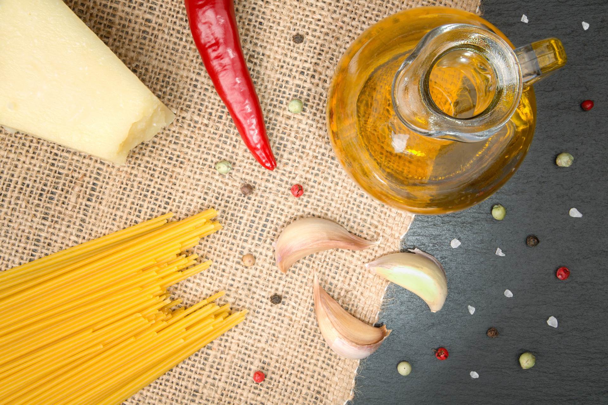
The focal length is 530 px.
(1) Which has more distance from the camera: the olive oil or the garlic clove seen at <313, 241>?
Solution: the garlic clove
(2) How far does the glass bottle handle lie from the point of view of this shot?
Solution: approximately 5.4 inches
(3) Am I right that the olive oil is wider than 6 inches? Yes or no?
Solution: no
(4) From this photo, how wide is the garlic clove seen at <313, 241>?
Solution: approximately 0.6 inches
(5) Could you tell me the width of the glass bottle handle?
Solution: approximately 0.5 inches
